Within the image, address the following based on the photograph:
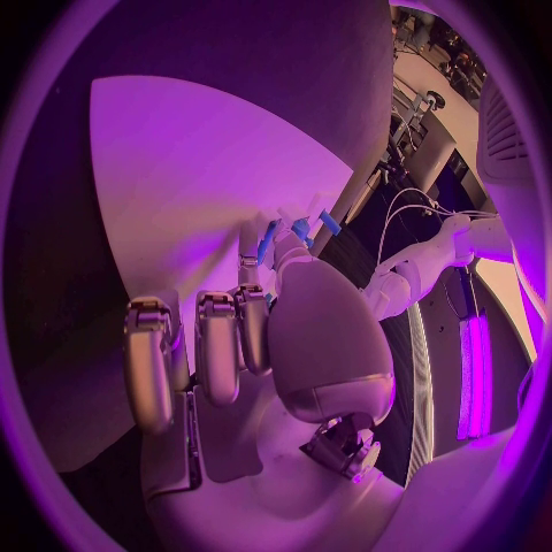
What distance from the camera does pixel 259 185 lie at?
0.109 meters

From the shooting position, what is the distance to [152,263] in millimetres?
76

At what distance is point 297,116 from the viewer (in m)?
0.088

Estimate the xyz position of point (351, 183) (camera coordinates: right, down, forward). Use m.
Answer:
(0.207, -0.192, 0.343)

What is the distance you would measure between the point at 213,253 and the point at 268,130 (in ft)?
0.274

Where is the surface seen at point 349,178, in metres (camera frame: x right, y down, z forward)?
(0.170, -0.170, 0.289)

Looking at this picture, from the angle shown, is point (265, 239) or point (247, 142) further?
point (265, 239)

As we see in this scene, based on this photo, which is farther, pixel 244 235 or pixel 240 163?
pixel 244 235

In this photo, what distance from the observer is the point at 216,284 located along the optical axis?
0.154 metres

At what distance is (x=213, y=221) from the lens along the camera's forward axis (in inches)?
3.86

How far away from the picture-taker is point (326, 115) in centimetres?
10.6

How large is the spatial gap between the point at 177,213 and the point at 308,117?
0.111 meters

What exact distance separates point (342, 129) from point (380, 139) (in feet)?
1.041

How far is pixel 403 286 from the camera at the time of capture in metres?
0.259

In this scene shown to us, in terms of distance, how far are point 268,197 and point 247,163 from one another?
4.2 centimetres

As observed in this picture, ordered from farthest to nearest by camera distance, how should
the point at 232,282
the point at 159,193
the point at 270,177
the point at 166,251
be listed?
the point at 232,282, the point at 270,177, the point at 166,251, the point at 159,193

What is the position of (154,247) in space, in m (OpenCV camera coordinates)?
(-0.066, -0.013, 0.072)

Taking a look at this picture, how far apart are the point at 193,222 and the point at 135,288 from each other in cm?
5.0

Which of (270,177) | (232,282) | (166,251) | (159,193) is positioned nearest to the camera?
(159,193)

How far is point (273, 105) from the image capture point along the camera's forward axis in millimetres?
69

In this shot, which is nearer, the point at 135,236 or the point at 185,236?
the point at 135,236

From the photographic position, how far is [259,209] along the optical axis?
131 mm

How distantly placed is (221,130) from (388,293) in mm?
351
